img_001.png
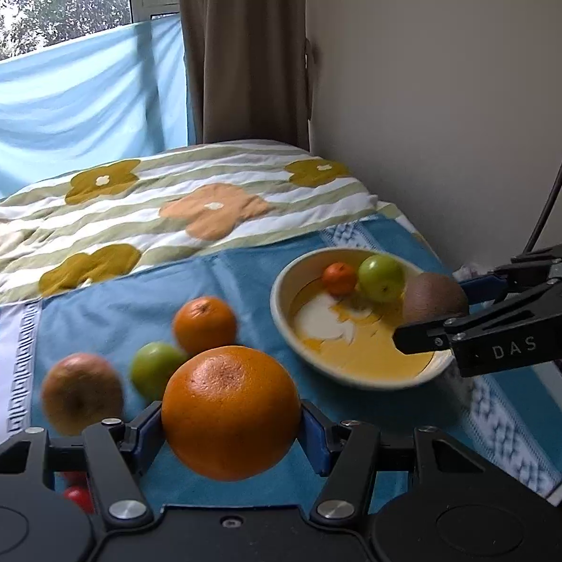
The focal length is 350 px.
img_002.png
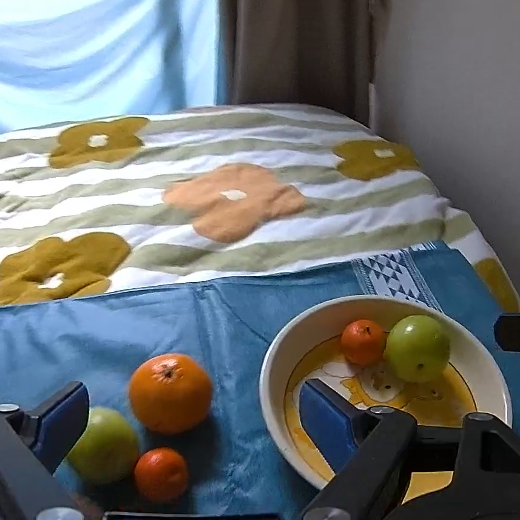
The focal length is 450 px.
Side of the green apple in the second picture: right.
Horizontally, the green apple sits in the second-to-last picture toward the left.
